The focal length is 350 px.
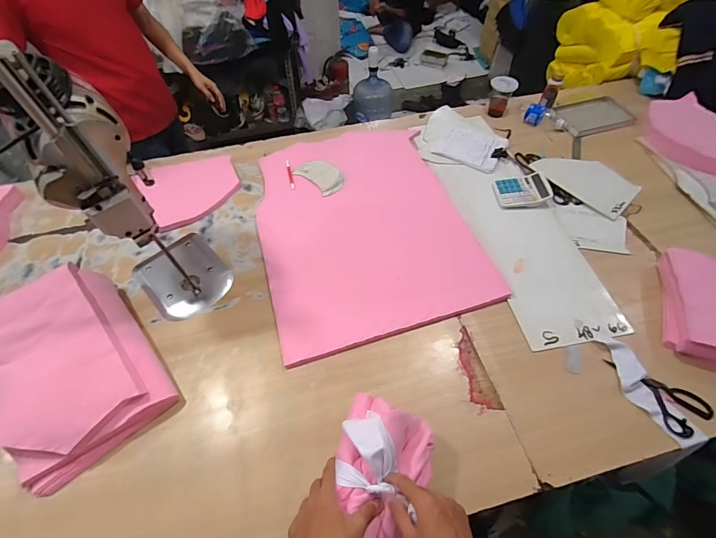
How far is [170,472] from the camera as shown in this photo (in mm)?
686

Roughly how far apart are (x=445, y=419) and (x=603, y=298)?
0.513 metres

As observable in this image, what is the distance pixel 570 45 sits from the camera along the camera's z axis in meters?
1.754

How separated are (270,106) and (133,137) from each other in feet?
4.125

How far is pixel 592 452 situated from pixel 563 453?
61 mm

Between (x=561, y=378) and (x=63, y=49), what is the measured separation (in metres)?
1.749

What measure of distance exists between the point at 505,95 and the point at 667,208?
681mm

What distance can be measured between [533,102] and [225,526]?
1625 millimetres

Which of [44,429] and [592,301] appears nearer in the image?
[44,429]

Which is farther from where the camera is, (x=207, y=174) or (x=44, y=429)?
(x=207, y=174)

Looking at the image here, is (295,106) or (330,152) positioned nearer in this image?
(330,152)

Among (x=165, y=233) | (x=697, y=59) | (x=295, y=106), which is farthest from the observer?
(x=295, y=106)

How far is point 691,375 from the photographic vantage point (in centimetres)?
77.0

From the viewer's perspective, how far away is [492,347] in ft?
2.653

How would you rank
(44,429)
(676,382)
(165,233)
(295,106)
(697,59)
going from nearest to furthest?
(44,429)
(676,382)
(165,233)
(697,59)
(295,106)

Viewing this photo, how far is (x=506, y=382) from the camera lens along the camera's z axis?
76.5 cm

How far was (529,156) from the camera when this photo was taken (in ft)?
4.026

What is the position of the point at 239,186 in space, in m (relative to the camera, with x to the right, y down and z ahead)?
(-0.392, -0.273, 1.165)

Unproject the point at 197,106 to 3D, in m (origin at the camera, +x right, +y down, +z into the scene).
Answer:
(-1.099, -1.113, 2.403)

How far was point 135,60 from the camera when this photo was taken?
129.7 centimetres

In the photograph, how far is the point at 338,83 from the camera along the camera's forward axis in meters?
2.526

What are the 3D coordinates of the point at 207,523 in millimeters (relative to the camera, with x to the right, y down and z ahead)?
(-274, 462, 638)

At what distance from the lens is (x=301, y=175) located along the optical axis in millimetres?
1162
